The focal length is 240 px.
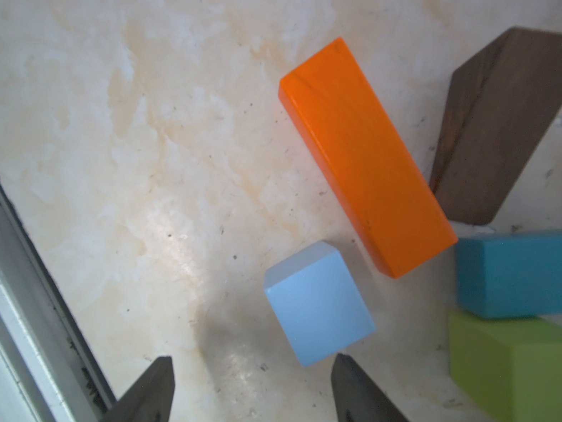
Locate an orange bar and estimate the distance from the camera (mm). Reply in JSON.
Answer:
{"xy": [366, 156], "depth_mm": 97}

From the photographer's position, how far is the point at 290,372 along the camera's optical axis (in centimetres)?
11.1

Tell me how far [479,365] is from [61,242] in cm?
19.0

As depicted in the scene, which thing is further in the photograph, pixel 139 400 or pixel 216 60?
pixel 216 60

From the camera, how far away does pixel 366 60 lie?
0.113 m

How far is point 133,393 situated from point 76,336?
0.246 ft

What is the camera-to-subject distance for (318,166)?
0.110 metres

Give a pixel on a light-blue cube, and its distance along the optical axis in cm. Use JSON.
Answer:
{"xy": [320, 305], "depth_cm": 8.8}

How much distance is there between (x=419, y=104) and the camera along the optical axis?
0.115 m

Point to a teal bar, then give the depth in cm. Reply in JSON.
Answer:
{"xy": [529, 272], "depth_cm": 10.5}

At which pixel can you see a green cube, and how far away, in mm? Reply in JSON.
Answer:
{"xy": [526, 371], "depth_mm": 90}

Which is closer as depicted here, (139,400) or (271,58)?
(139,400)

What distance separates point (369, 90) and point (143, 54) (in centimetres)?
10.0

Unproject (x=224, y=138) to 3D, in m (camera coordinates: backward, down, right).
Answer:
(-0.110, -0.031, -0.026)

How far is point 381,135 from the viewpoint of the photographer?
0.097m

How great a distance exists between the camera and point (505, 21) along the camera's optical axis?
0.384 feet

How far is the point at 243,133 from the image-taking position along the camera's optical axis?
0.110m

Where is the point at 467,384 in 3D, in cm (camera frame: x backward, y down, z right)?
(-10.6, 6.8, 7.8)

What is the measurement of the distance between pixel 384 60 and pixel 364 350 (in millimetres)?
121

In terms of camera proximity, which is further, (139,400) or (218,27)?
(218,27)

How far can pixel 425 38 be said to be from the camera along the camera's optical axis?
0.115 meters
